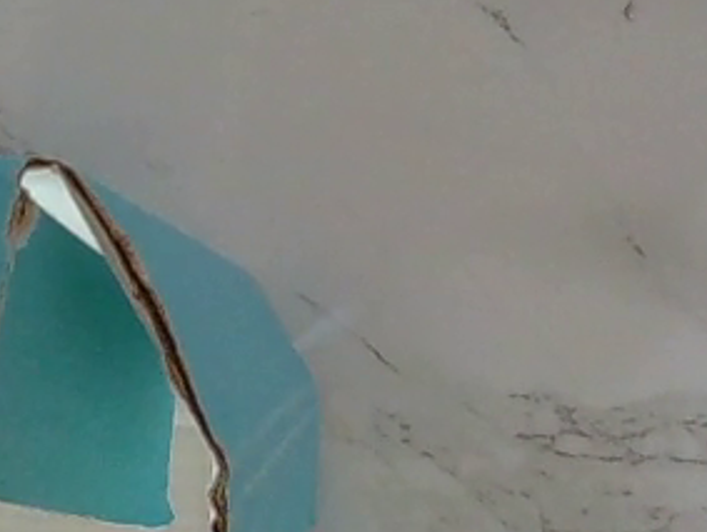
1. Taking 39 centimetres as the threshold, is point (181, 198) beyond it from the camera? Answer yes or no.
No
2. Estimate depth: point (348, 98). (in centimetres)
About 20.4 centimetres from the camera.
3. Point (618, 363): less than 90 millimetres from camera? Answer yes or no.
No
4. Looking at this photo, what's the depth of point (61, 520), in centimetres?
The camera is 20.6 centimetres from point (61, 520).
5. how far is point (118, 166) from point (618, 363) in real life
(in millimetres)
The distance is about 110 millimetres.
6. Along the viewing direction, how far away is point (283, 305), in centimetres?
Depth: 20.5 centimetres.
